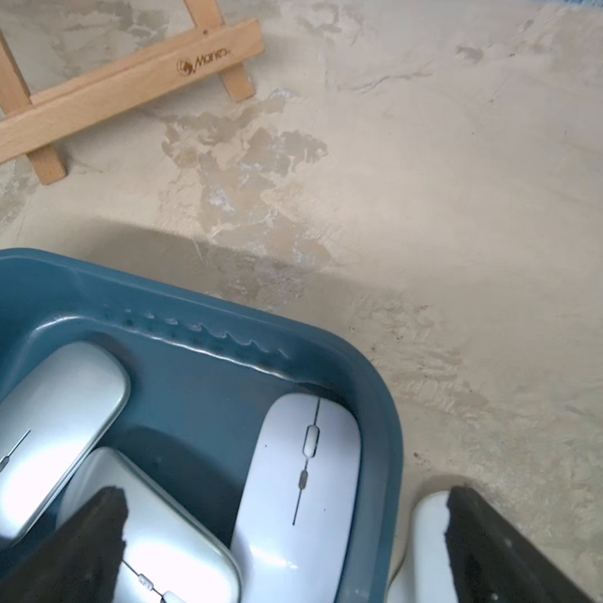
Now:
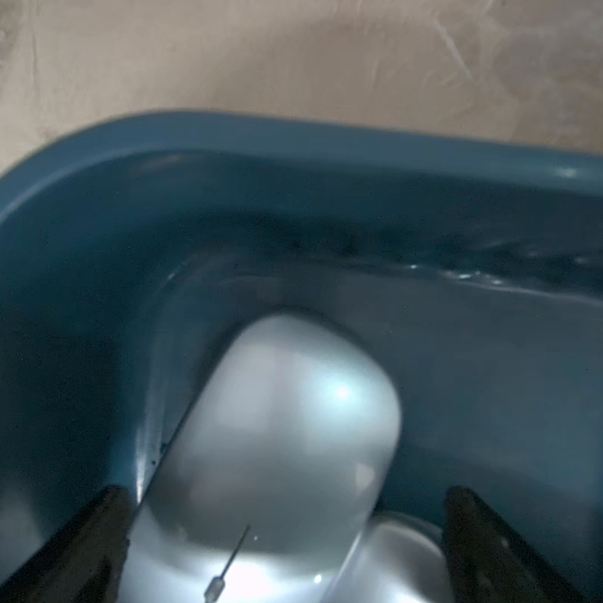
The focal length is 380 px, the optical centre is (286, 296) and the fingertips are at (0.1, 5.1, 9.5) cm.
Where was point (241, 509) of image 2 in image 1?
[28, 423]
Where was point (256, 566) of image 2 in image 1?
[23, 452]
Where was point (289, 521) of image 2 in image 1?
[47, 431]
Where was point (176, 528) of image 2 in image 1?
out of view
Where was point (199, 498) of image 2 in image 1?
[10, 417]
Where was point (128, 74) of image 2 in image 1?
[59, 236]
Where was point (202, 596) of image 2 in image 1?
out of view
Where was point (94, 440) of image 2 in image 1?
out of view
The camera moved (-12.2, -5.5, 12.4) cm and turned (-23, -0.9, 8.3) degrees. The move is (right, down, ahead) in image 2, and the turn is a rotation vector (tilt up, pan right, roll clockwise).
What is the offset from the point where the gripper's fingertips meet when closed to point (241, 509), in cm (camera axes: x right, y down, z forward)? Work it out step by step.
In image 1: (28, 423)
Lens distortion: small
Without the rotation = (28, 423) rotated by (23, 0.9, -8.3) degrees = (62, 298)
Parallax in y = 298 - 509 = -211 px
Pixels from centre = 298 - 296 = 2 px
Depth = (focal length * move down - pixels from centre * move ahead) / parallax = (380 * (-5.5) - 2 * 12.4) / (-211) = (-2090 - 24.8) / (-211) = -2114.8 / (-211) = 10.0 cm
Right of the camera: about -1.2 cm
Down from the camera: about 5.2 cm
Offset = (right, down, depth) - fingertips = (-1.2, 5.2, 10.0) - (0.1, 5.1, 9.5) = (-1.3, 0.1, 0.5) cm
If I closed now, would that point be between the fingertips? yes
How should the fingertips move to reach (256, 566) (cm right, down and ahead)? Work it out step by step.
In image 1: (23, 452)
Lens distortion: small
Without the rotation = (23, 452) rotated by (23, 0.9, -8.3) degrees = (67, 323)
Parallax in y = 323 - 566 = -243 px
Pixels from centre = 323 - 296 = 27 px
Depth = (focal length * move down - pixels from centre * move ahead) / parallax = (380 * (-5.5) - 27 * 12.4) / (-243) = (-2090 - 334.8) / (-243) = -2424.8 / (-243) = 10.0 cm
Right of the camera: about -0.8 cm
Down from the camera: about 6.6 cm
Offset = (right, down, depth) - fingertips = (-0.8, 6.6, 10.0) - (0.1, 5.1, 9.5) = (-0.9, 1.5, 0.5) cm
If I closed now, would that point be between the fingertips? maybe
